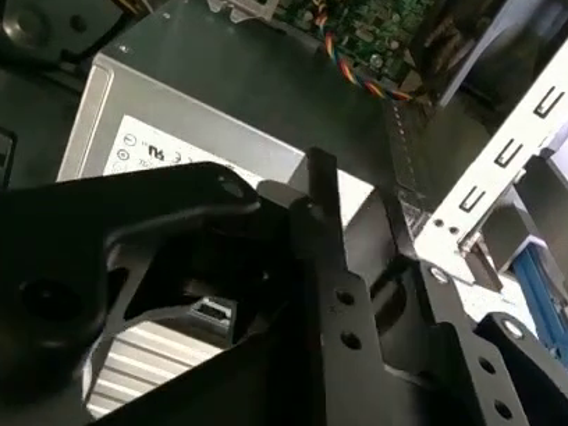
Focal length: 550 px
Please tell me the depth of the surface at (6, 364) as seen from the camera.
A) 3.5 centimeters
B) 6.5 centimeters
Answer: B
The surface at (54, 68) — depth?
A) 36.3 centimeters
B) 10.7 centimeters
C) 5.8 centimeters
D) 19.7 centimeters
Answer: A
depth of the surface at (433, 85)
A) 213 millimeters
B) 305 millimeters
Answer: A
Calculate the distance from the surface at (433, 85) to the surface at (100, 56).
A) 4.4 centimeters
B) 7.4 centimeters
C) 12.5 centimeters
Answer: C
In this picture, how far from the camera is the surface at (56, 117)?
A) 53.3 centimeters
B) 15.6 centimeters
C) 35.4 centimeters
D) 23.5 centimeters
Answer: C
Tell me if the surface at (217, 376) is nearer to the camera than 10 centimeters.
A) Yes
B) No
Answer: A
